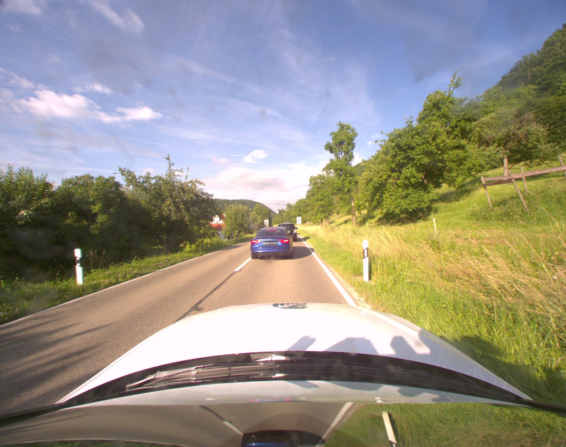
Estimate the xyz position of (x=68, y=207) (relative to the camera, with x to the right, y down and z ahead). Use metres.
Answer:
(-8.48, -0.57, 8.21)

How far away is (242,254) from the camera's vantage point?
36.0 feet

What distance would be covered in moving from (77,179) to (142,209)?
11.5 ft

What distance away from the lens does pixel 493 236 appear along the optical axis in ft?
22.7

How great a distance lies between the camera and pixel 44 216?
775 cm

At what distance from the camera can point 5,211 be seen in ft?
22.3

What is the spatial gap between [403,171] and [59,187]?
16859 mm

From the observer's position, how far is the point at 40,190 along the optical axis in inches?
319

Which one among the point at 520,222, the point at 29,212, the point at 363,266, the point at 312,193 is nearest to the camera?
the point at 363,266

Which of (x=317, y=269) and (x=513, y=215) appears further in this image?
(x=513, y=215)

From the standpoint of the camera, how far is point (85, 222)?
820 cm

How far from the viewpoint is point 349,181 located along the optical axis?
18.8m

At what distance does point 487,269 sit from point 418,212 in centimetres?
1491

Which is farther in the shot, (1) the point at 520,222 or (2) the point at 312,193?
(2) the point at 312,193

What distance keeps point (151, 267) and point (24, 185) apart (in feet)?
16.2

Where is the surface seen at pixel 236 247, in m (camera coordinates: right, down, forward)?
(-3.62, 1.80, 15.09)

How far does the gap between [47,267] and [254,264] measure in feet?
27.4

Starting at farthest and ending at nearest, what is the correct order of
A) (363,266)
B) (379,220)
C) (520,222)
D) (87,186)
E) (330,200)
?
(330,200)
(379,220)
(87,186)
(520,222)
(363,266)

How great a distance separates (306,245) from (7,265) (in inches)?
520

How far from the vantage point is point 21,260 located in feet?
25.8

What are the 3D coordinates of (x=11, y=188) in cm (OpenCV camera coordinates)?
(-947, -114, 729)

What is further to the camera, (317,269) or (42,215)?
(42,215)

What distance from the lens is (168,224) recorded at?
1690 cm
